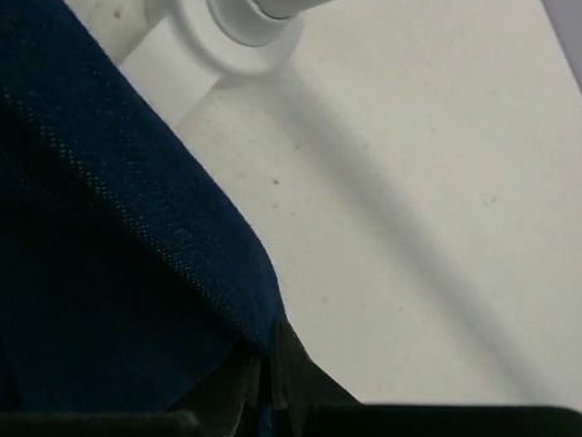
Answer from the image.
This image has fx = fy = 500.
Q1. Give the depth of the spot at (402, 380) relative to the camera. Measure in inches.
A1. 11.1

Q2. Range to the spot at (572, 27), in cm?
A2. 33.2

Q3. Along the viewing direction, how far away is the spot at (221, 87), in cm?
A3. 20.0

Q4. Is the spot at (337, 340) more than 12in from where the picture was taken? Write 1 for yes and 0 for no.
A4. 0

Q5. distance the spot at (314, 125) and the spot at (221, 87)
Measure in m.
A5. 0.050

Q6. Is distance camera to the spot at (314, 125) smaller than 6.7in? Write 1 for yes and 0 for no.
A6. 0

